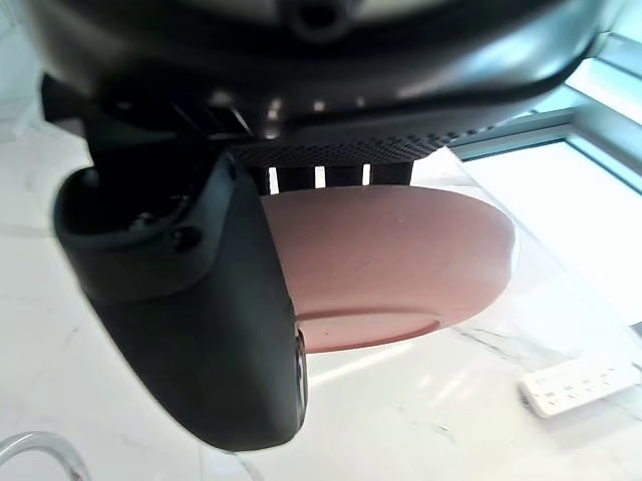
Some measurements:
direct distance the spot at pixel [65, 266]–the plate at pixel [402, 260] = 95 centimetres
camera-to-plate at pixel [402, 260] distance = 8 centimetres
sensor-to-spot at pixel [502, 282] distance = 9 centimetres
